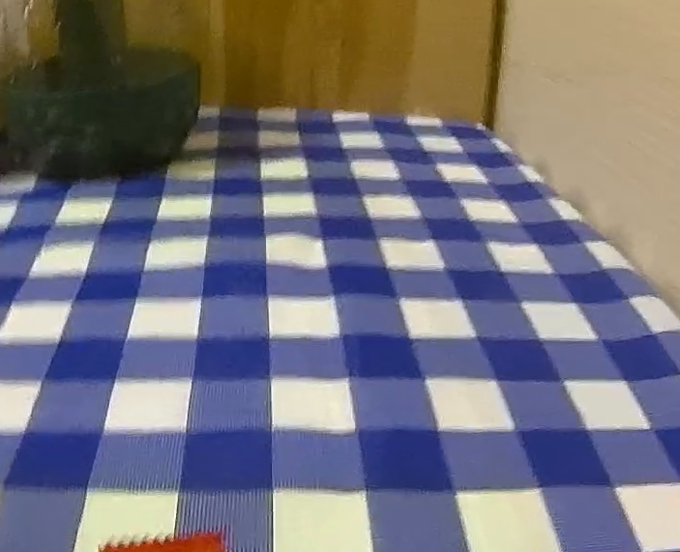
Along the camera's viewing axis, the blue-and-white checked tablecloth at pixel 383,333 is 28.2 cm out.
From where the picture was taken, point 276,411 is about 23.4 cm away.
The distance from point 399,64 to the blue-and-white checked tablecloth at pixel 383,333 is 30.8 cm.
